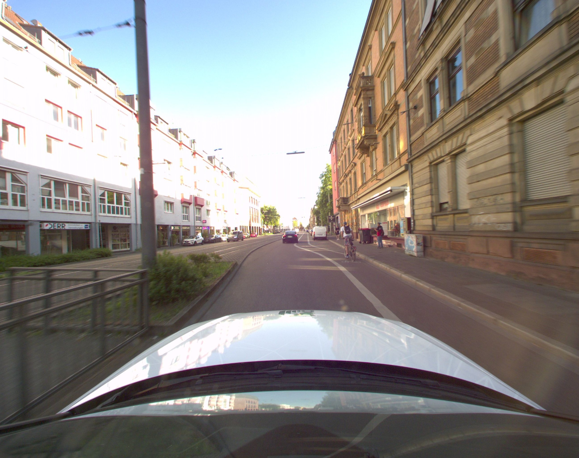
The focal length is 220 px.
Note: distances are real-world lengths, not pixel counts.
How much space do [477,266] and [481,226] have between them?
48.5 inches

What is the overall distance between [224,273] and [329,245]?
48.0 ft

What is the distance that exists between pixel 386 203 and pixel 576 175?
10.4m

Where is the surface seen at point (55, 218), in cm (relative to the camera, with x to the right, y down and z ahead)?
(-1835, -68, 1667)

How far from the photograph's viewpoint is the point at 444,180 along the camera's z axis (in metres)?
9.00

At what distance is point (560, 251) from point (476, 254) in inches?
92.2

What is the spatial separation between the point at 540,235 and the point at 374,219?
47.1 feet

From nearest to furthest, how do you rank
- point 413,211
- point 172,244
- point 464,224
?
1. point 464,224
2. point 413,211
3. point 172,244

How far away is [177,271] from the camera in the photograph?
4.61m

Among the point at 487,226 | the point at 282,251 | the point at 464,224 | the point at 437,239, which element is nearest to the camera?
the point at 487,226

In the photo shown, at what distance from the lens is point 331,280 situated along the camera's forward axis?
6635 millimetres

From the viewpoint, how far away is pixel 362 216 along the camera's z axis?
71.3 feet

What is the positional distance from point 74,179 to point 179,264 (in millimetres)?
21362

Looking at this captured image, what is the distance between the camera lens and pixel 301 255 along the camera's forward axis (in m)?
13.3

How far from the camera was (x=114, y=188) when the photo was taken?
71.9 ft

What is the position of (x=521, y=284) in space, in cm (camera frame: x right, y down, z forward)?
(522, 128, 498)

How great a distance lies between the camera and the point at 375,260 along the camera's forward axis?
971cm

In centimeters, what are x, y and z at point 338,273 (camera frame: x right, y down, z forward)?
(159, 160, 762)

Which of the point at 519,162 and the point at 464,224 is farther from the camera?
the point at 464,224

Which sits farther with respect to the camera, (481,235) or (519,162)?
(481,235)

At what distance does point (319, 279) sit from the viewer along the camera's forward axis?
6824 mm

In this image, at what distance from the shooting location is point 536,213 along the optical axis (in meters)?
5.32

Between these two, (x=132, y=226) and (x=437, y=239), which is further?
(x=132, y=226)
